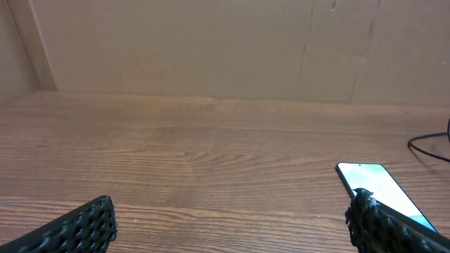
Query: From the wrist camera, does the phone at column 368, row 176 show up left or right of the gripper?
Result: right
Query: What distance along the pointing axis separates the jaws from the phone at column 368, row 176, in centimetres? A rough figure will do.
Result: 21
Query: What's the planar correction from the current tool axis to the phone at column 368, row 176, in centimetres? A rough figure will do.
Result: right by 22 and down by 15
